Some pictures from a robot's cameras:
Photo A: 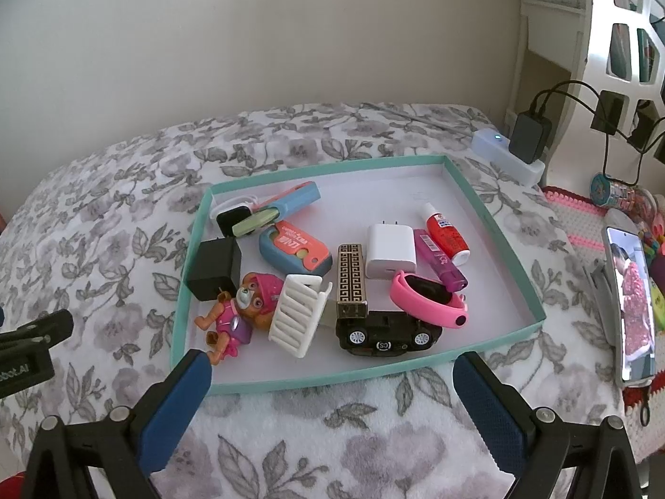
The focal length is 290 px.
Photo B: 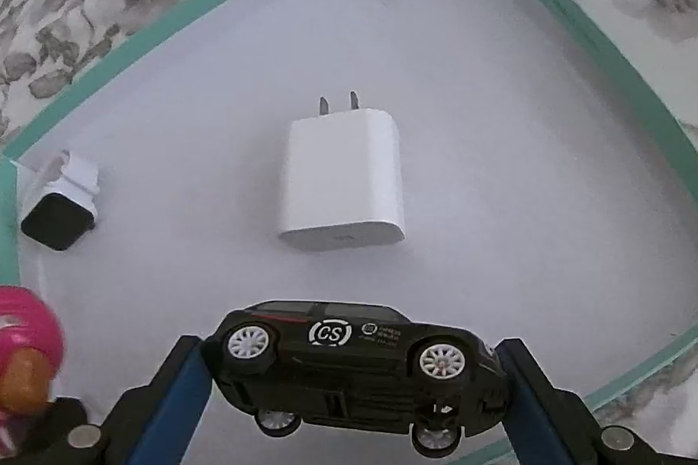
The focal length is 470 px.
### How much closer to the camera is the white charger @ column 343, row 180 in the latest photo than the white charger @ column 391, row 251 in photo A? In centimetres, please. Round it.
8 cm.

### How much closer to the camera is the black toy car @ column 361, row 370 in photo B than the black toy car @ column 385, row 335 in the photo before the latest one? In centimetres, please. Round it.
9 cm.

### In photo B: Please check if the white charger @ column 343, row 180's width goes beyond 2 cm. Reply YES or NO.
YES.

